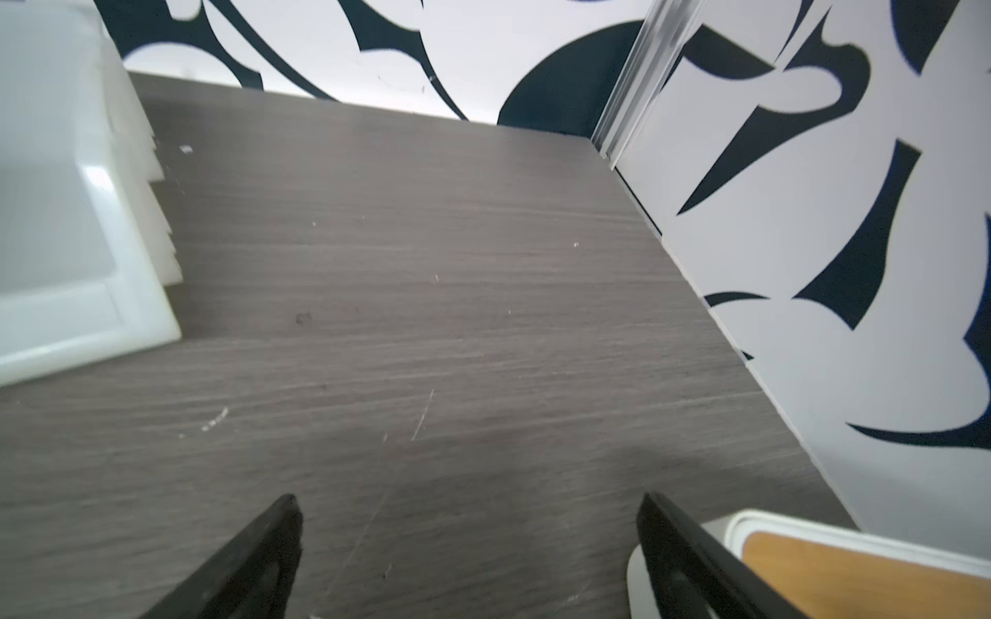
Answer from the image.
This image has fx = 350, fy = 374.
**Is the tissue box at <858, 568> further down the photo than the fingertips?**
Yes.

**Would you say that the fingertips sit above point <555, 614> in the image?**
Yes.

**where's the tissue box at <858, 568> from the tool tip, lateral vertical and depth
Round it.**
5 inches to the right, 2 inches down and 0 inches forward, relative to the hand.

